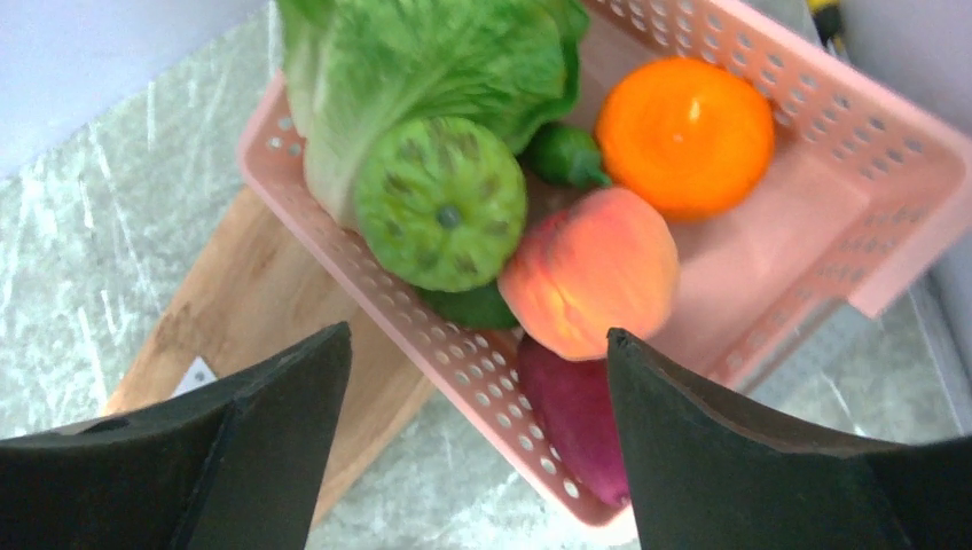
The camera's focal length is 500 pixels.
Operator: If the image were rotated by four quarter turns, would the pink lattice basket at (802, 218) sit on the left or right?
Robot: Right.
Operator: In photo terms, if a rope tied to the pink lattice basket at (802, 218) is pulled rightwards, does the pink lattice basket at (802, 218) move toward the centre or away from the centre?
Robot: Away from the centre.
